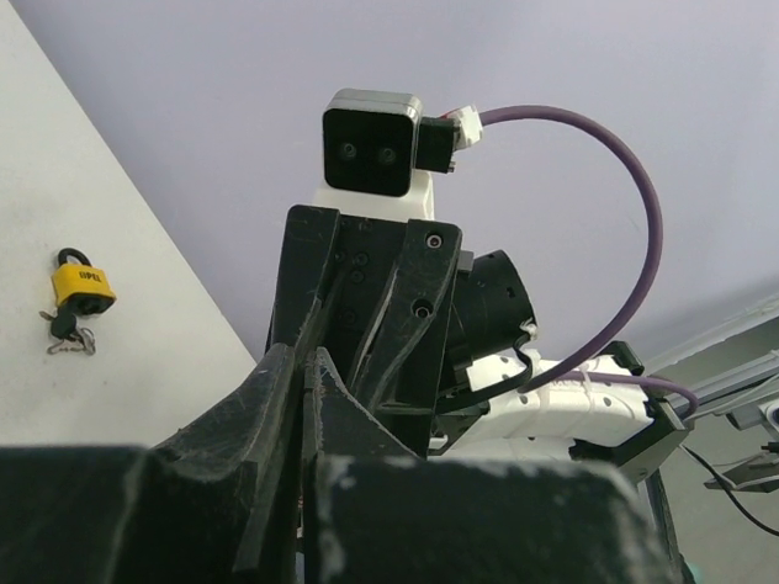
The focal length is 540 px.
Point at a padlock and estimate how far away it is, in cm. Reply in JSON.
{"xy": [85, 297], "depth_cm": 46.5}
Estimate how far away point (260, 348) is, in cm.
79.8
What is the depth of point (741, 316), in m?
0.767
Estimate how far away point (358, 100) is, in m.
0.235
